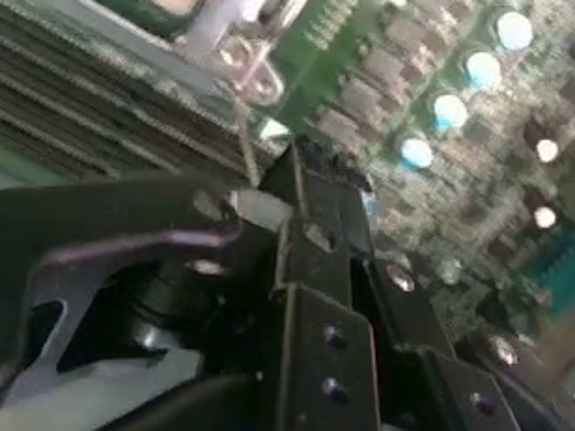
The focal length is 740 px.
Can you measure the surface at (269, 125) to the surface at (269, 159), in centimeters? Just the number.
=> 1.0
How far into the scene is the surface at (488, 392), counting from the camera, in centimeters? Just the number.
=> 9.7
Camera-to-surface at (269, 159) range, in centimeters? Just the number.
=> 21.5
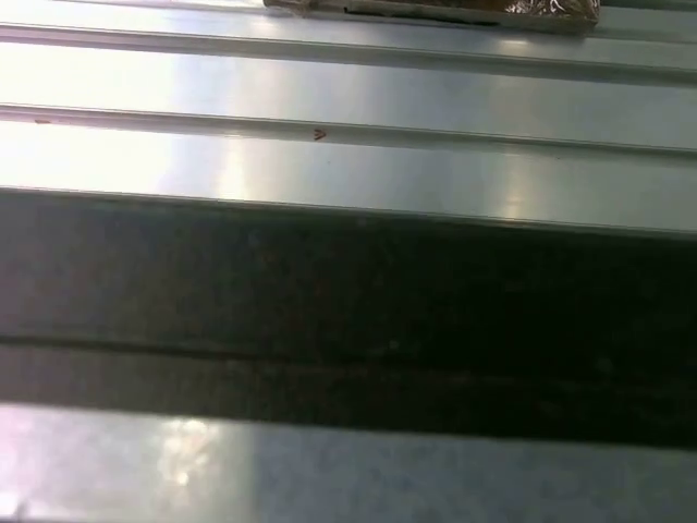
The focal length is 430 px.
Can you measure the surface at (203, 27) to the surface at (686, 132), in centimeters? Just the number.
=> 23.6
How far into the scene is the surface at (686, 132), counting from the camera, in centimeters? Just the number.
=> 20.1
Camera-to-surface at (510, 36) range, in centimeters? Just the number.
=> 20.8
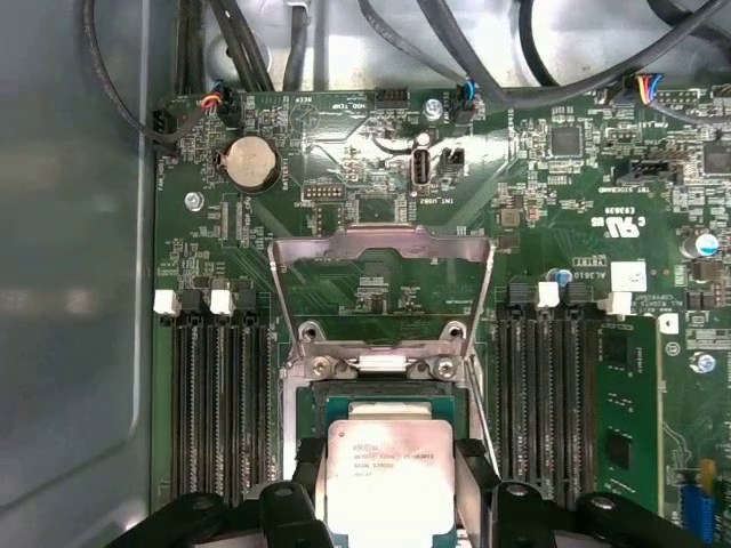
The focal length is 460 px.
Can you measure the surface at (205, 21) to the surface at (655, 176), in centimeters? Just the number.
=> 19.6
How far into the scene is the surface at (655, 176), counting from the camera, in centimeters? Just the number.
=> 16.6
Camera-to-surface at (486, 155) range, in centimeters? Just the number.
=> 17.6
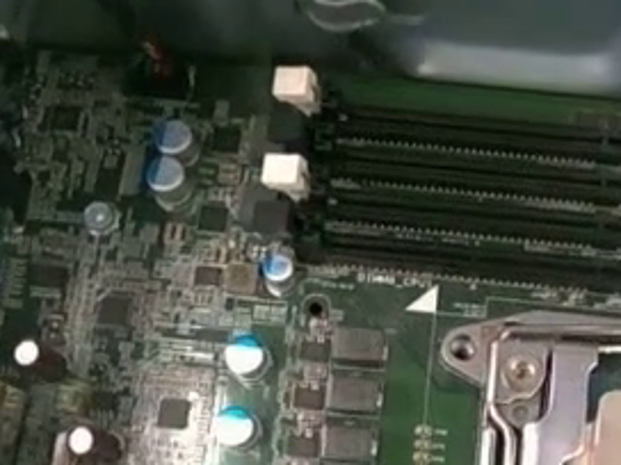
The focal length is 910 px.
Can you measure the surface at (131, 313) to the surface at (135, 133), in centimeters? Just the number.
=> 4.2
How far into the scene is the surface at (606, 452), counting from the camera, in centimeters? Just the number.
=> 17.2
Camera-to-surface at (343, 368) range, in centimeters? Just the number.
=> 18.9
